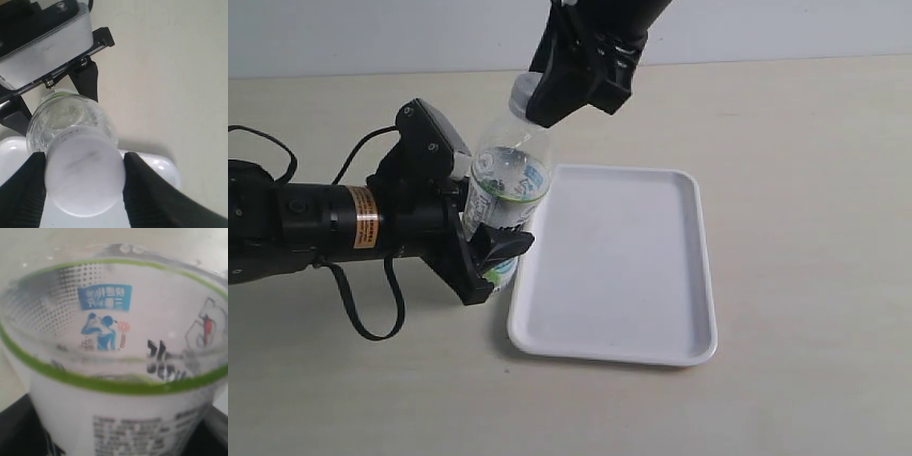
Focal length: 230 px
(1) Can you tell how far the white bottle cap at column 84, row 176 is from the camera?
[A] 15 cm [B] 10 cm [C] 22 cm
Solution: [B]
